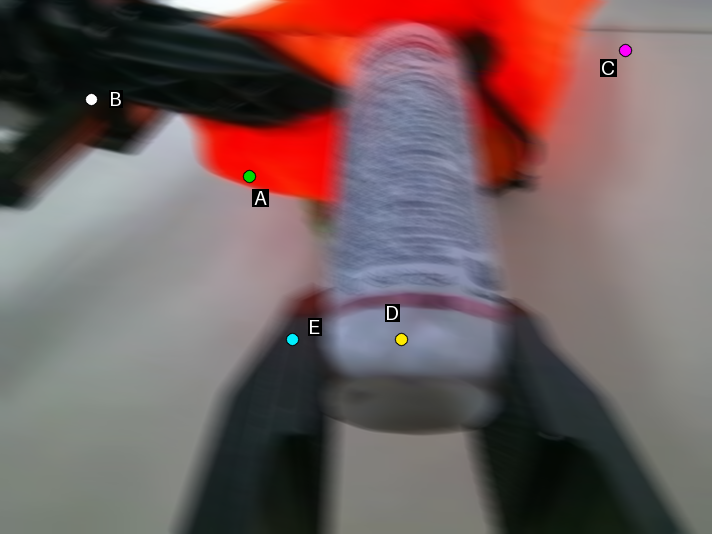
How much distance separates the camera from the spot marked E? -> 68 mm
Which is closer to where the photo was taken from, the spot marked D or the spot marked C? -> the spot marked D
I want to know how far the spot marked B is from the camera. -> 132 mm
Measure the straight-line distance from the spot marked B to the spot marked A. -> 53 mm
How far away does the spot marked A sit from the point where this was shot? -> 160 mm
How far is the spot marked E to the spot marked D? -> 17 mm
